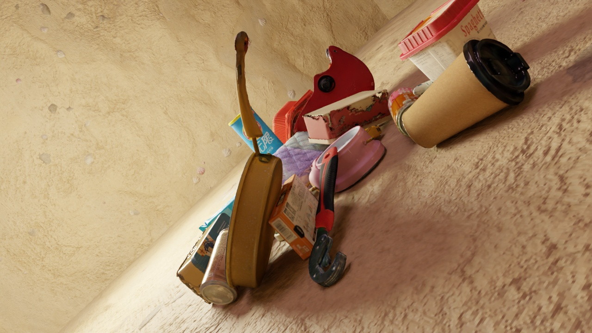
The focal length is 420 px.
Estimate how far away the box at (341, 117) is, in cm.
83.5
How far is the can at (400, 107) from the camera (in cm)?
68.9
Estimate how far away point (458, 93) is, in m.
0.48
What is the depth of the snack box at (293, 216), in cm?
63.8
